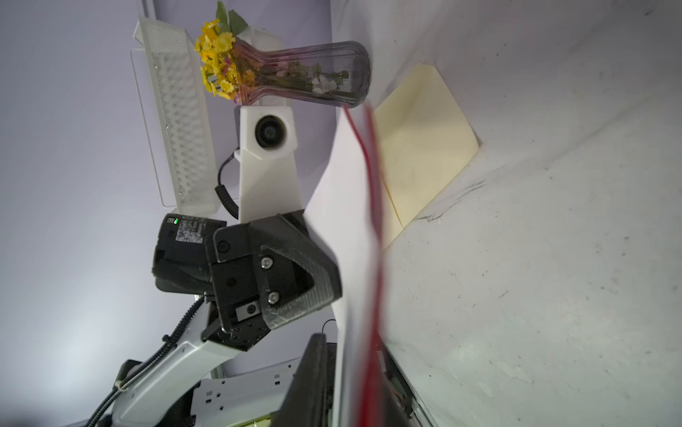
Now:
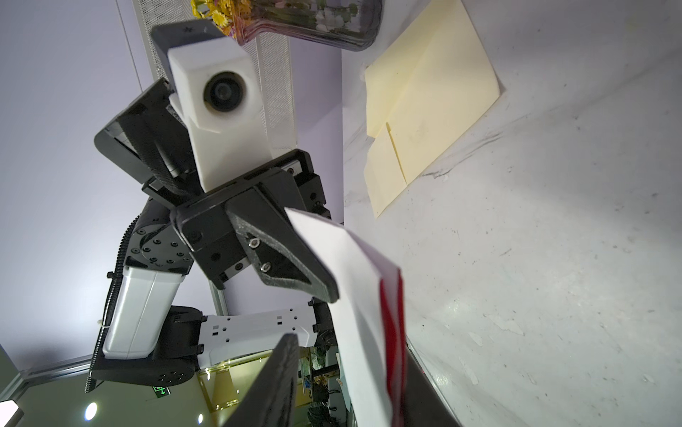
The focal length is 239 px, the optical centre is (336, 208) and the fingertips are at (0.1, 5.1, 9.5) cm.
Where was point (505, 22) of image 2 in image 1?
[476, 89]
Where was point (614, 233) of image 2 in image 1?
[599, 274]
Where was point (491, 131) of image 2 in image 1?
[475, 179]
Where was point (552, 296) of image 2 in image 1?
[554, 340]
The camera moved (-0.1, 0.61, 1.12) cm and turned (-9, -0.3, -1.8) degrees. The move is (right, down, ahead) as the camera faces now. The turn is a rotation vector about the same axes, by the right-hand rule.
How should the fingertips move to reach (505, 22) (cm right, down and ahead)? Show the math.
Same point in image 1: (476, 89)
Lens distortion: small, but non-square pixels can throw off triangulation
Depth ≈ 18.7 cm
Right of the camera ≈ 13.2 cm
Down from the camera ≈ -13.5 cm
Offset = (right, down, depth) − fingertips = (13.2, -13.5, 18.7) − (0.1, 5.1, 9.5) = (13.1, -18.6, 9.2) cm
Between the fingers? no
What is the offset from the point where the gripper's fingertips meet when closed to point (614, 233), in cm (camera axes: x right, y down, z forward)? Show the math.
Same point in image 1: (599, 274)
Lens distortion: small
Corrected for the turn = (599, 274) rotated by (9, 0.3, 1.8) degrees = (592, 243)
Disparity in x = 592 − 614 = -22 px
Pixels from centre = 592 − 336 = 256 px
Depth = (focal length × move right − pixels from centre × move ahead) / disparity = (239 × (-0.1) − 256 × 1.12) / (-22) = (-23.9 − 286.72) / (-22) = -310.62 / (-22) = 14.1 cm
Right of the camera = (x − centre x) × depth / focal length = (614 − 336) × 14.1 / 239 = 16.4 cm
Down from the camera = (y − centre y) × depth / focal length = (233 − 208) × 14.1 / 239 = 1.5 cm
Offset = (right, down, depth) − fingertips = (16.4, 1.5, 14.1) − (0.1, 5.1, 9.5) = (16.3, -3.6, 4.6) cm
Between the fingers? no
